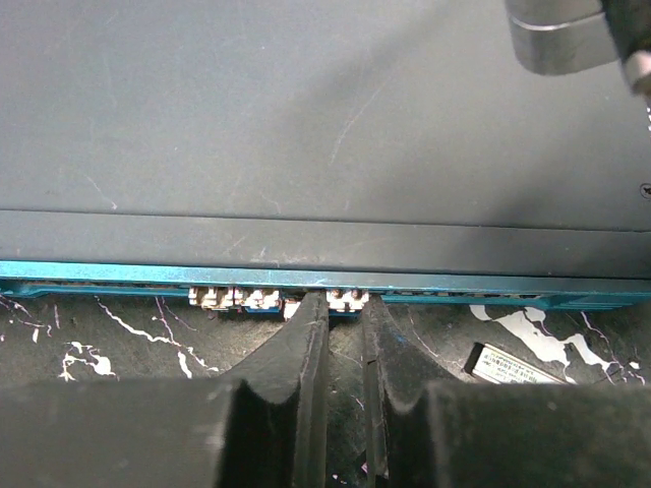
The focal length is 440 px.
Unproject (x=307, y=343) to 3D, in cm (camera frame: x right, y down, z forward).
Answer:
(-0.4, 2.2, 9.7)

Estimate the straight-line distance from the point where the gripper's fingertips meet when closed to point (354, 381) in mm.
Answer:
38

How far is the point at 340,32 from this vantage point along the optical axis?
158 millimetres

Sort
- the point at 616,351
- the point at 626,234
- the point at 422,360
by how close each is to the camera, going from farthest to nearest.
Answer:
the point at 616,351
the point at 626,234
the point at 422,360

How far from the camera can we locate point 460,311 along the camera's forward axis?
17.4 centimetres

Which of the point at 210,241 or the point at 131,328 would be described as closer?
the point at 210,241

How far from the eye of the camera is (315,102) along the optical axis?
150 mm

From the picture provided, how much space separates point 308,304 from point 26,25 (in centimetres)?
14.0

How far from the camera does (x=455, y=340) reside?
17.1 centimetres

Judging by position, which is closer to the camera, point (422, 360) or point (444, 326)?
point (422, 360)

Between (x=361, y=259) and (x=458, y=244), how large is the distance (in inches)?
1.22

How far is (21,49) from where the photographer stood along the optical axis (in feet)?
0.515

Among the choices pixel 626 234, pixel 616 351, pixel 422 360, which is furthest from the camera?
pixel 616 351

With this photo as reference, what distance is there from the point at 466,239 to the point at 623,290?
5.2 centimetres

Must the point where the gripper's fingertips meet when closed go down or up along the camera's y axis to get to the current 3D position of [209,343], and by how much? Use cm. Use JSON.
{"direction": "down", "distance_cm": 1.9}

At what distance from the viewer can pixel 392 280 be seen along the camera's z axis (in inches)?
5.24

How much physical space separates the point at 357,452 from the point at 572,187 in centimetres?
12.0

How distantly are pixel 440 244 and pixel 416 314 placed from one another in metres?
0.047

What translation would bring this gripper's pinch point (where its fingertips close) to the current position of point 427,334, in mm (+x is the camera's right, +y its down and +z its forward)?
(33, 17, 21)

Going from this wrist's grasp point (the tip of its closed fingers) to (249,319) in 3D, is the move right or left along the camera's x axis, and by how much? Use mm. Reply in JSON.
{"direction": "left", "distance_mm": 36}

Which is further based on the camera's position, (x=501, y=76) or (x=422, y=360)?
(x=501, y=76)

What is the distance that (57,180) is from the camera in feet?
0.468

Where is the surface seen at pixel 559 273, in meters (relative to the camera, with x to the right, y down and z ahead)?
(0.074, 0.009, 0.133)

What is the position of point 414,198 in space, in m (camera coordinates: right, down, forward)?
(0.029, -0.015, 0.140)

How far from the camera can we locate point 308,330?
0.346 feet

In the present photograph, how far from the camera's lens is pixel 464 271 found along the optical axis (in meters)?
0.134

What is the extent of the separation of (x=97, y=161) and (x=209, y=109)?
3.9 cm
